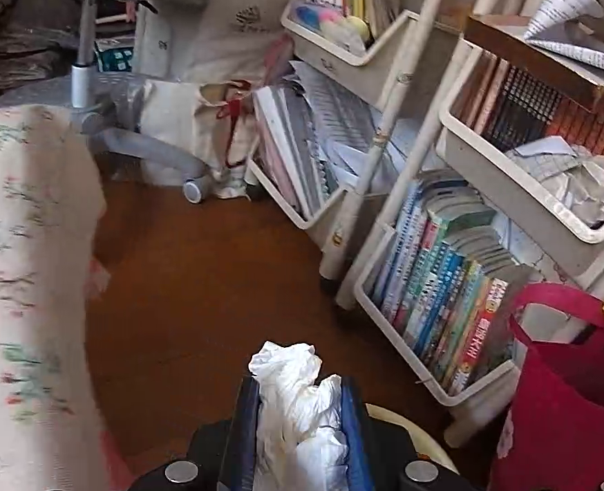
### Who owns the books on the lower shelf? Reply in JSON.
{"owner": null, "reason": "The photo can't show who owns the books."}

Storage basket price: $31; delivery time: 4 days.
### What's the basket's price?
It's $31.

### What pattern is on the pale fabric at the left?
It has a floral pattern with small sprigs of leaves and flowers.

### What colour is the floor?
The floor is reddish brown.

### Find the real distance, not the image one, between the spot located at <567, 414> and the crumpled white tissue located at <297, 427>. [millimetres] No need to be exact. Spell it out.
Three hundred eighty-nine millimetres

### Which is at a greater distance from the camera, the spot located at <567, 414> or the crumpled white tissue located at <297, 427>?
The spot located at <567, 414>

